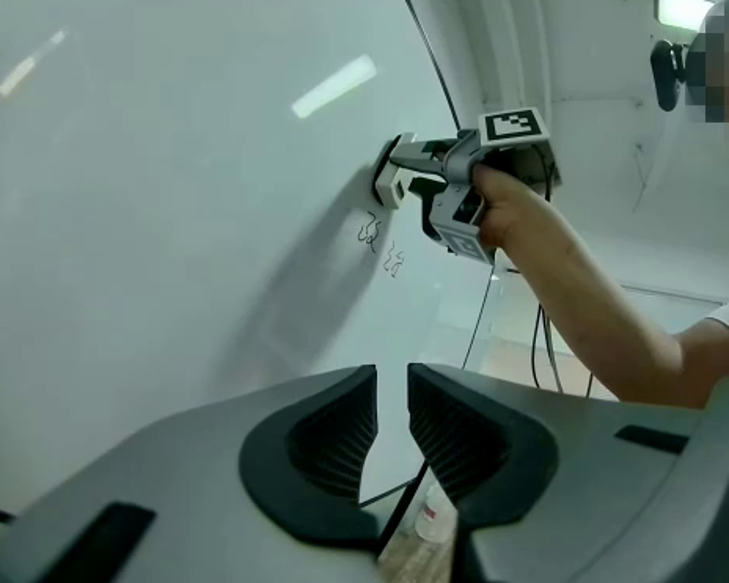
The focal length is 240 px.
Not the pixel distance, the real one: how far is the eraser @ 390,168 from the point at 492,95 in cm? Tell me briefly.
Roughly 228.4 cm in a straight line.
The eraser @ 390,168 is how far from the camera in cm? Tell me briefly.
Estimated at 27.6 cm.
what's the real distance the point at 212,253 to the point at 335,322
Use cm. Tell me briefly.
Looks like 16.4 cm.
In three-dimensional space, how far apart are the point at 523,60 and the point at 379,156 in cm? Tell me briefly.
Around 217.9 cm, point to point.
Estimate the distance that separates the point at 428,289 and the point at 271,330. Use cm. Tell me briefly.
Estimated: 33.3 cm.
